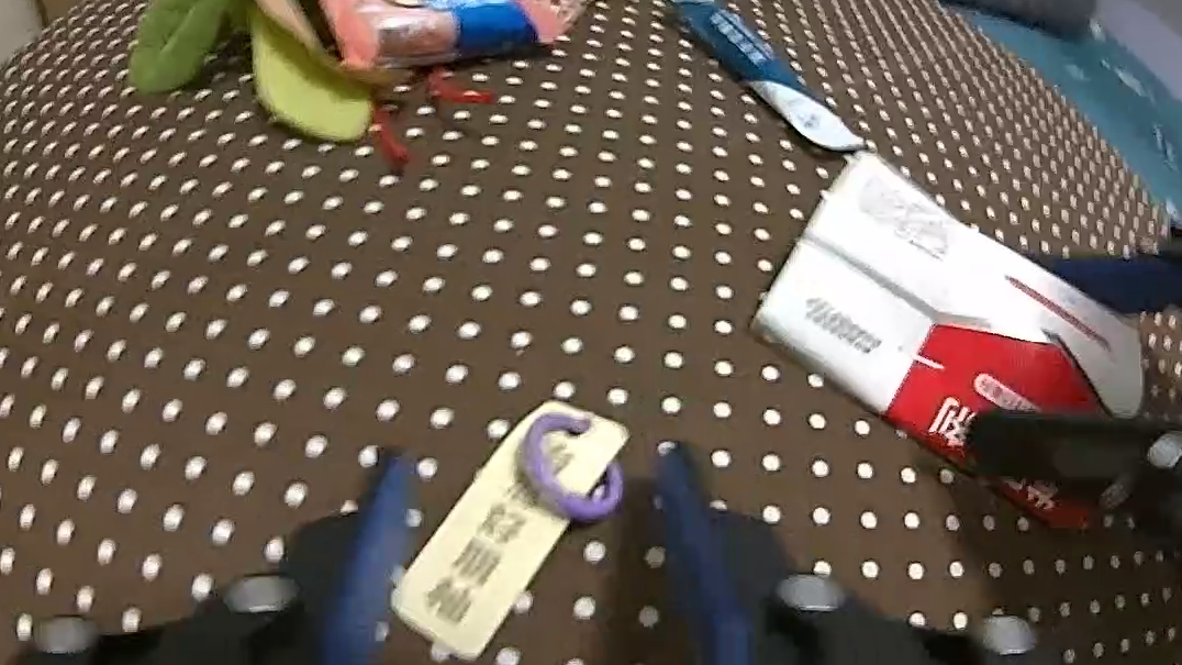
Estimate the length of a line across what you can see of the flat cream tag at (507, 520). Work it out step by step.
Physical span ≈ 2.0 cm
Edge pixels: (465, 491), (550, 550)
Span in the image = √((550 − 465)² + (550 − 491)²) = 103 px
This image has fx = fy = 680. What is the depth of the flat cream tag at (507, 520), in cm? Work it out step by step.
Depth = focal length × physical span / span in the image = 680 × 2.0 / 103 = 13.2 cm
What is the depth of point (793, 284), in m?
0.159
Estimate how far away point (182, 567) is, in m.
0.112
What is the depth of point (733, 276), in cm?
17.2
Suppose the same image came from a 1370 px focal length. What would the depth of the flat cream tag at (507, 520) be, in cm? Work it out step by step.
Depth = focal length × physical span / span in the image = 1370 × 2.0 / 103 = 26.6 cm
